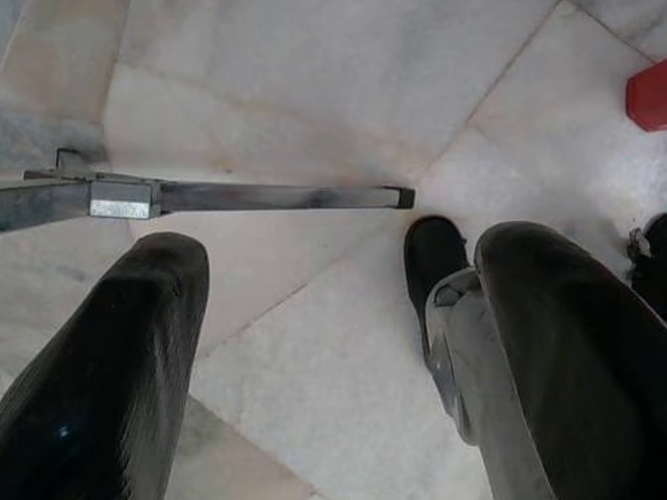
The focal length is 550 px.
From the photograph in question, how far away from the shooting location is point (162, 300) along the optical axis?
0.07 m

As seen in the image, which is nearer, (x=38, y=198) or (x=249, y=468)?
(x=38, y=198)

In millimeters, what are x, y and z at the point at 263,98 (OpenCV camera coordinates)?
(-81, -176, 622)

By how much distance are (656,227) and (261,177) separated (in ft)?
1.47

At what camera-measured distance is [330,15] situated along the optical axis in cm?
60.3

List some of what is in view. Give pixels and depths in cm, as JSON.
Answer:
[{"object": "metal bar", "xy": [214, 195], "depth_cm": 38.6}]

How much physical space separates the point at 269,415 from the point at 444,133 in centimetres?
40.0

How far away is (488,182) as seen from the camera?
620 mm

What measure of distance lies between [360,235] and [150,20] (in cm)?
35.3

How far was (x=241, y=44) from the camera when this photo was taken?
2.017 ft

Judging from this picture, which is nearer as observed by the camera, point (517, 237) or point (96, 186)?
point (517, 237)

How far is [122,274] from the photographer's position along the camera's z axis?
76mm

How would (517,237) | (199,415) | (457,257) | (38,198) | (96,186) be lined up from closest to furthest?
(517,237) < (38,198) < (96,186) < (457,257) < (199,415)

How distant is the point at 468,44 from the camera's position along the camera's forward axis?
1.961ft

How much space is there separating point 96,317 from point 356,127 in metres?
0.57

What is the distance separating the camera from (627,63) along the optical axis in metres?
0.59

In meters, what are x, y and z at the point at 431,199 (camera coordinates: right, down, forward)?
(0.112, -0.058, 0.627)

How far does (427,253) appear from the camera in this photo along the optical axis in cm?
59.6
